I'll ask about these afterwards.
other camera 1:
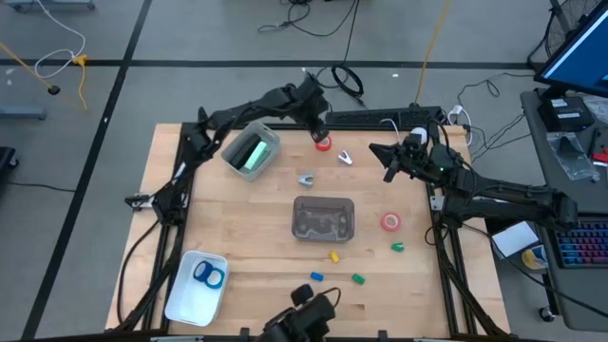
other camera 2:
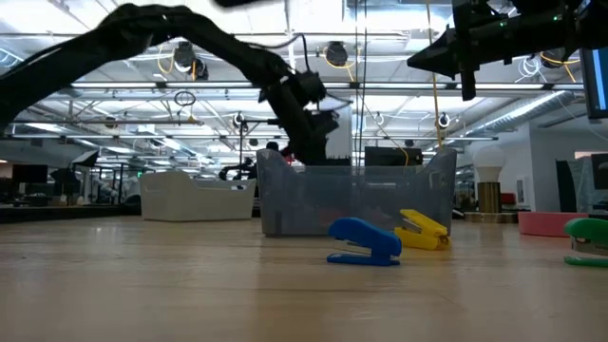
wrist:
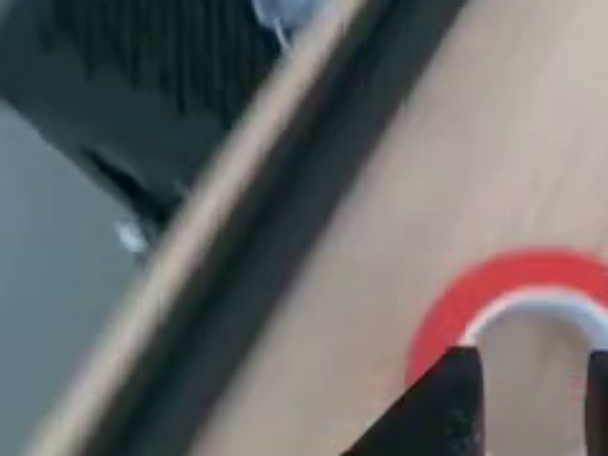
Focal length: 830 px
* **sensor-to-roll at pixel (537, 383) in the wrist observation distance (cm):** 19.4
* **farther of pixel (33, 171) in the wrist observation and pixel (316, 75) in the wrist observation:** pixel (33, 171) in the wrist observation
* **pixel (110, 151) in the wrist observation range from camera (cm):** 51.6
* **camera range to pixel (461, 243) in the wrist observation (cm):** 20.3
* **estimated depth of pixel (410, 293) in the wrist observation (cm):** 20.1
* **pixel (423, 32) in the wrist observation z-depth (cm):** 20.4
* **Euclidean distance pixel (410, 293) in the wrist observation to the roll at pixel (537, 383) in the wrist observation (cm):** 3.8
